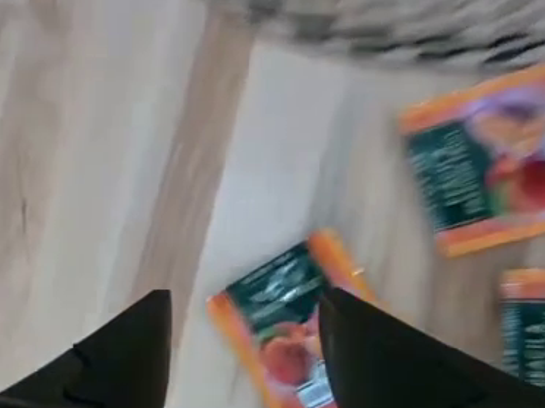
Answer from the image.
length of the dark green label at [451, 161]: 4.2 cm
